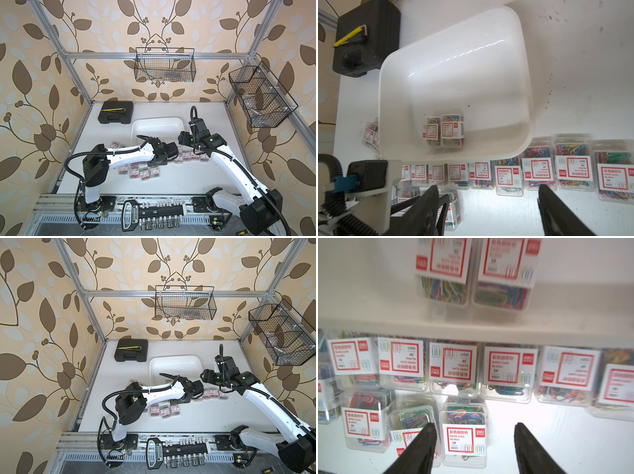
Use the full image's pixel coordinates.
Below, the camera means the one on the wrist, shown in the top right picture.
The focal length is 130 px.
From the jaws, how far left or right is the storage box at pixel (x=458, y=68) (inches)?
left by 2.9

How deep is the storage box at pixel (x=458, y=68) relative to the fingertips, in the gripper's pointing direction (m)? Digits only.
0.283

